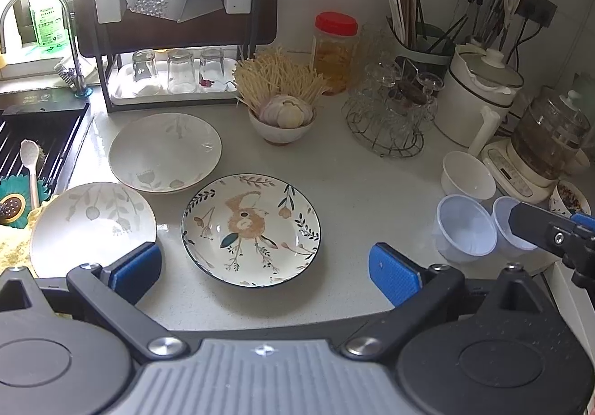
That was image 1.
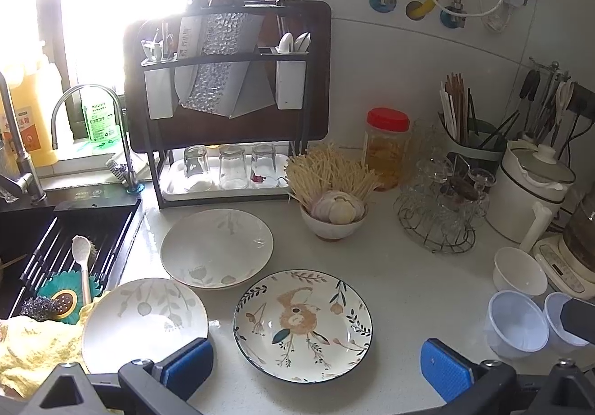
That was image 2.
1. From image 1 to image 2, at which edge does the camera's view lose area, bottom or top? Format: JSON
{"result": "bottom"}
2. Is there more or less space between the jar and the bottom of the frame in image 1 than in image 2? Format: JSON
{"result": "more"}
